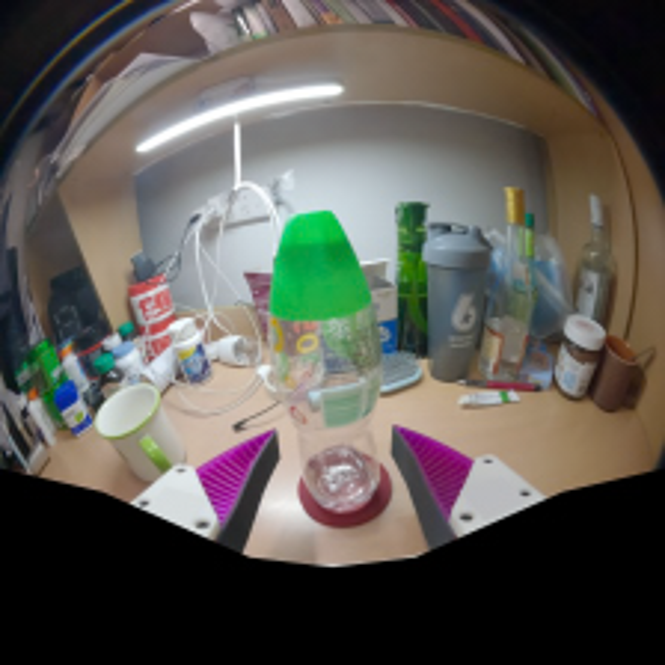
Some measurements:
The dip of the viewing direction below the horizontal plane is 25 degrees.
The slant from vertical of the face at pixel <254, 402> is 90 degrees.
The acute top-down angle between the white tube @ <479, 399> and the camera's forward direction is 74 degrees.
